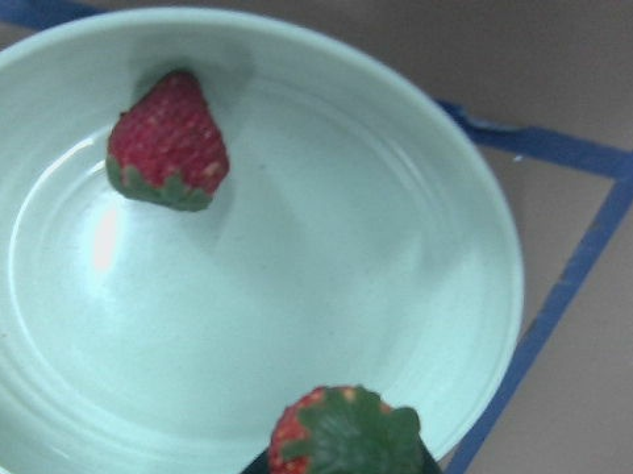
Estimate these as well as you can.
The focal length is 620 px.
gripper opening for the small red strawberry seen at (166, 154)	3.2 centimeters
